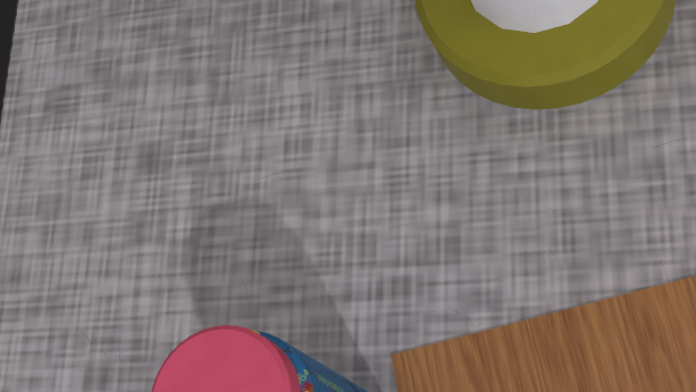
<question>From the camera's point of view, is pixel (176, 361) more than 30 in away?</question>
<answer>no</answer>
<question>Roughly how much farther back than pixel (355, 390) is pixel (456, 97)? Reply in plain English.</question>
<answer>Approximately 3.5 in.</answer>
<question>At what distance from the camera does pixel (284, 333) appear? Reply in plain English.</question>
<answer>I'd say 23.0 in.</answer>
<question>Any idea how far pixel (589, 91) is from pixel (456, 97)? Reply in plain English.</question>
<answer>It comes to 2.7 in.</answer>
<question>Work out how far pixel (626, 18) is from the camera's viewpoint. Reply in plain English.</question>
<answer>Maybe 21.4 in.</answer>
